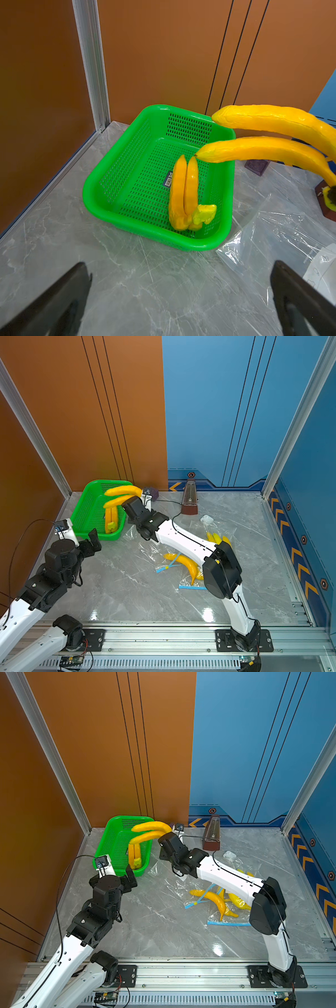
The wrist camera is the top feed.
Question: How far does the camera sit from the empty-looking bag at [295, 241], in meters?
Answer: Approx. 0.40 m.

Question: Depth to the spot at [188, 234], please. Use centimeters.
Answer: Approx. 39 cm.

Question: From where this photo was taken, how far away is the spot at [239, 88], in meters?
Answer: Approx. 0.51 m.

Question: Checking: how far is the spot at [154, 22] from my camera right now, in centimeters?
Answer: Approx. 46 cm.

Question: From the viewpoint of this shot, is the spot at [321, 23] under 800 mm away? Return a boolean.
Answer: True

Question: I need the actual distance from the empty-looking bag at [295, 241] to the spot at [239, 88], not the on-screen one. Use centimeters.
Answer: Approx. 39 cm.

